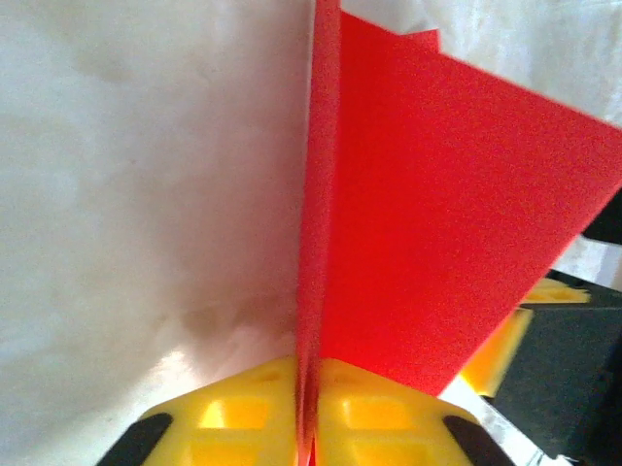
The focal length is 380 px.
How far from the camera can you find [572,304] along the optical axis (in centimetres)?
12.7

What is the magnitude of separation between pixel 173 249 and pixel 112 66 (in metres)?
0.039

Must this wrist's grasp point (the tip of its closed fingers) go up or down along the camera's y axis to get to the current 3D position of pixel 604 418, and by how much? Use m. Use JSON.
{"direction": "down", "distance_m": 0.031}

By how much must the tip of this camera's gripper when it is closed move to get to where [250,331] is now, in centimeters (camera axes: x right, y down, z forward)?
(-1.7, -0.7, 1.7)

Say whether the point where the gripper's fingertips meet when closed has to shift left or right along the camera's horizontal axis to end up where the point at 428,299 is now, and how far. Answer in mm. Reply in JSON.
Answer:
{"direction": "right", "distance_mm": 36}

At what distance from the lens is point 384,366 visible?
0.121 metres

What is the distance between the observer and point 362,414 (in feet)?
0.234

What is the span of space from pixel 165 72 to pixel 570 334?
0.140 meters

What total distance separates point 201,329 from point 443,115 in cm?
8.5

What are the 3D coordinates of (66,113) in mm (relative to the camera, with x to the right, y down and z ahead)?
(-42, -22, 67)

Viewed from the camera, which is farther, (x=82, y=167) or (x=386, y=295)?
(x=386, y=295)

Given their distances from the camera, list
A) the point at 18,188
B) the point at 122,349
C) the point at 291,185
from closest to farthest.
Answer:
1. the point at 18,188
2. the point at 122,349
3. the point at 291,185

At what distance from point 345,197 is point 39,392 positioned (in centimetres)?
8.5

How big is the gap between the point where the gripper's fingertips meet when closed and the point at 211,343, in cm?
2.8

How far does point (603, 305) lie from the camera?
4.97 inches

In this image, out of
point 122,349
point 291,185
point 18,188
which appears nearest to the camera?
point 18,188

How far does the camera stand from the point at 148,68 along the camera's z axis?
0.243 feet

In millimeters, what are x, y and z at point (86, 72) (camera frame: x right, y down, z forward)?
(-39, -29, 67)

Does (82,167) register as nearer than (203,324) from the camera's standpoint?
Yes

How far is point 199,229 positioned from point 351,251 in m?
0.046

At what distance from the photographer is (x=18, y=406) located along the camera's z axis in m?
0.074

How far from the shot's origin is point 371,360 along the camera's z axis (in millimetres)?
121

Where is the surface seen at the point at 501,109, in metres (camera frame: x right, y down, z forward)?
(0.050, -0.033, 0.097)

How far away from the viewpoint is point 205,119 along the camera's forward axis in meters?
0.085

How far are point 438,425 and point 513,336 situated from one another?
0.258 ft

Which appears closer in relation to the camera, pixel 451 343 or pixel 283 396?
pixel 283 396

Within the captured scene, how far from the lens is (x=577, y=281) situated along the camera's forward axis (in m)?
0.168
